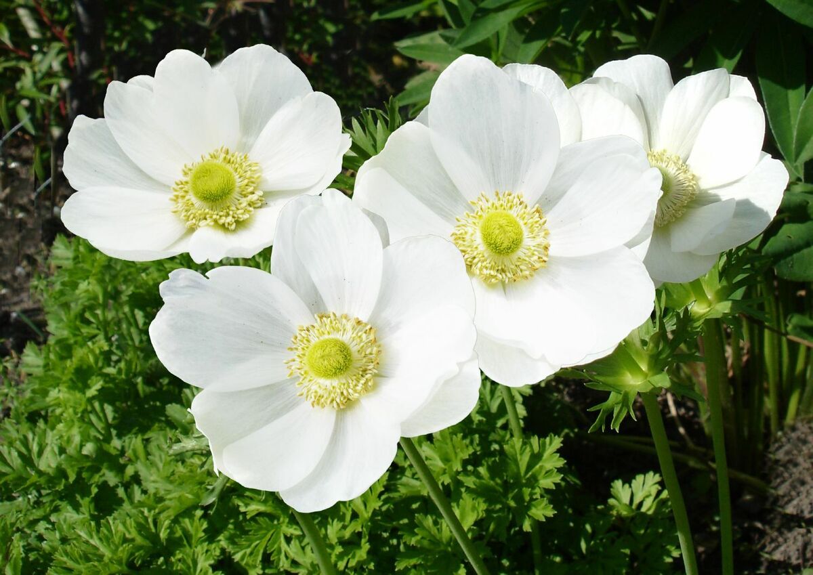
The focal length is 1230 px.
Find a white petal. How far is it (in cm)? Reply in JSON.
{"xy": [226, 328], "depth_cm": 27.7}
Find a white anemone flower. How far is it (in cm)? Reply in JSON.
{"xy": [522, 216], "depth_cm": 29.2}
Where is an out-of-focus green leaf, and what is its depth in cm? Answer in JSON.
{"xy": [781, 81], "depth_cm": 44.1}
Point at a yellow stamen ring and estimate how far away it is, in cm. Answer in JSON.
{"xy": [503, 238], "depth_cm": 28.6}
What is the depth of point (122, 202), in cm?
31.8
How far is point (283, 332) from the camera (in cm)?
28.6
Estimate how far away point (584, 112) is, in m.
0.293
